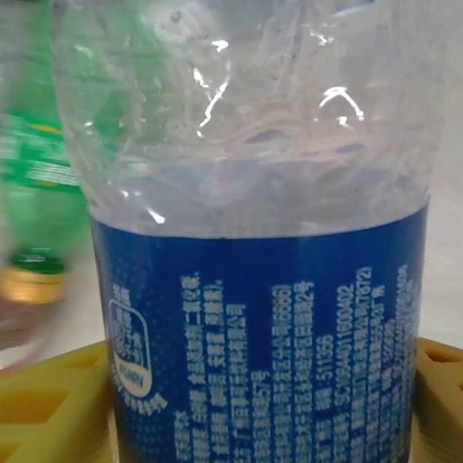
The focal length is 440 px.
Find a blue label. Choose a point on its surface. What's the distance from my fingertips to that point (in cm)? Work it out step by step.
Where the fingertips would meet: at (262, 361), depth ≈ 9.3 cm
Blue label: at (261, 262), depth ≈ 5.4 cm
Forward = object depth − fingertip depth = 5.4 − 9.3 = -3.9 cm
Right of the fingertips ≈ -0.1 cm
Down from the fingertips ≈ -2.7 cm
Total distance = √(forward² + right² + down²) = √((-3.9)² + (-0.1)² + (-2.7)²) = 4.7 cm
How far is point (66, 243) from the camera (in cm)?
22.2
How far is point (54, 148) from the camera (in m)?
0.194
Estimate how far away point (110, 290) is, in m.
0.064
